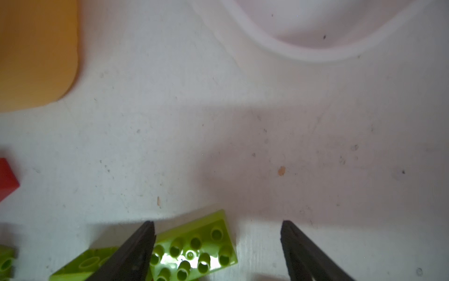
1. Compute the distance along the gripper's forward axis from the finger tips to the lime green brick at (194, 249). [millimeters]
6 millimeters.
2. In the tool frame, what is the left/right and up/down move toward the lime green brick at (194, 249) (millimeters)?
Left: 14 millimeters, down: 29 millimeters.
